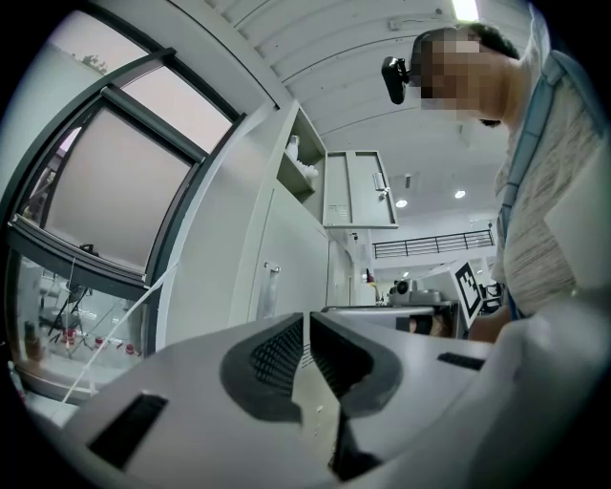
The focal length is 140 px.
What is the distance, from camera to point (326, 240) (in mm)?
492

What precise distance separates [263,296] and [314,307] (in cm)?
18.3

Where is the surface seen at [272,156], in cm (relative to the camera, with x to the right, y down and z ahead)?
(-7.5, -19.6, 28.2)

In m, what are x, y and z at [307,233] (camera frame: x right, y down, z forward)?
(0.003, -0.032, 0.381)

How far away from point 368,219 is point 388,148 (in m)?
1.705

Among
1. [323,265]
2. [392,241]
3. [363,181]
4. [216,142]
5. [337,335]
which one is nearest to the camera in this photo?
[337,335]

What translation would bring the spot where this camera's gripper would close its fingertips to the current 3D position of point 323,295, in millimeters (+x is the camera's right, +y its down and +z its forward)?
(40, 95, 301)

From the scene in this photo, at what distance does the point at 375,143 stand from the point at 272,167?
1833 millimetres

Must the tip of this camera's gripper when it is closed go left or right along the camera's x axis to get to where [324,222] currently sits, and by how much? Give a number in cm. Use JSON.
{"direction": "right", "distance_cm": 5.0}

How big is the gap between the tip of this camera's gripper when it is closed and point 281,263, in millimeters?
175

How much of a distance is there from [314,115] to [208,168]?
4.129 ft

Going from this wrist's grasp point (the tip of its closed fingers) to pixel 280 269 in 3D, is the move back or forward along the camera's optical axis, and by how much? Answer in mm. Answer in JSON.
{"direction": "forward", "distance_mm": 158}

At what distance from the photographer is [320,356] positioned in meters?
0.092

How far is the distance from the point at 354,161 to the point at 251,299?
652mm

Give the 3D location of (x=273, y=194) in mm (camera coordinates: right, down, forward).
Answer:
(-67, -103, 278)

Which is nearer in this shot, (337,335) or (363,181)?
(337,335)

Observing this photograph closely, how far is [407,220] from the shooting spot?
19.122 feet

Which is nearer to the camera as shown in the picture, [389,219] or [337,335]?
[337,335]

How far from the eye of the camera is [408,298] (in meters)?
0.143

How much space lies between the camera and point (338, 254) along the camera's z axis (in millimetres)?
568

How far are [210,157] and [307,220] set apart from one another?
34.80 inches

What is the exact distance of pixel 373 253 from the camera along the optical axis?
6683 millimetres

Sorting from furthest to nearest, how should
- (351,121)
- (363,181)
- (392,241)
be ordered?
(392,241) > (351,121) > (363,181)

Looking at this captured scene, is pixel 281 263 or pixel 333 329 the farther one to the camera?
pixel 281 263

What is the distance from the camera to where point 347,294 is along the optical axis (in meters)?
0.633

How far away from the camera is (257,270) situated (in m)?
0.221

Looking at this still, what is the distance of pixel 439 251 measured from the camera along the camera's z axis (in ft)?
16.386
